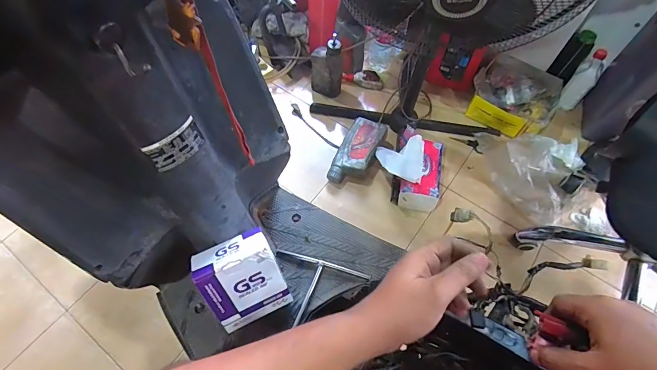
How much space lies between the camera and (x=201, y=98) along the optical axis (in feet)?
1.767

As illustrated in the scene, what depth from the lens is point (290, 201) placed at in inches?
31.19

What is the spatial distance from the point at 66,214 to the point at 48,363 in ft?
2.012

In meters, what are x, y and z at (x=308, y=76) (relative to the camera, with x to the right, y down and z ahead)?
(-0.073, -0.393, 1.285)

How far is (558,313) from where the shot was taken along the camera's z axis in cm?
31.5

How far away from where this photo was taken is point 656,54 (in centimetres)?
96.3

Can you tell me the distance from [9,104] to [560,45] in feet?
4.496

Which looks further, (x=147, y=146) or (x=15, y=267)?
(x=15, y=267)

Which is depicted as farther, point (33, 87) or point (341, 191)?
point (341, 191)

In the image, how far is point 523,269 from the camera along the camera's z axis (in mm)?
963

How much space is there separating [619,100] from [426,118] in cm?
56.4

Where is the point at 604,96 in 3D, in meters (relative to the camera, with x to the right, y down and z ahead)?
(0.884, -0.283, 1.134)

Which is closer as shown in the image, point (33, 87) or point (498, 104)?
point (33, 87)

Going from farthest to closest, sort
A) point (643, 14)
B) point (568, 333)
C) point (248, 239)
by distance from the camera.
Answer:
point (643, 14) → point (248, 239) → point (568, 333)

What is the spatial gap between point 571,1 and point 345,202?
688 mm

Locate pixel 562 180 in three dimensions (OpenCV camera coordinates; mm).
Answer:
(718, -14, 1086)

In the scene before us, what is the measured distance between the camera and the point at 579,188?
105.9 cm

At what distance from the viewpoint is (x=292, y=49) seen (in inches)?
50.82

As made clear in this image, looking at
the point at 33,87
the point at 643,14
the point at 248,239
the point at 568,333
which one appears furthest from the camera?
the point at 643,14

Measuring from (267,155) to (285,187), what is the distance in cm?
38.8

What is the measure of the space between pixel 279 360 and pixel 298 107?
3.213ft

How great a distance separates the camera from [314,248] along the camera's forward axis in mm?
718

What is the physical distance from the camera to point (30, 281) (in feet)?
3.011
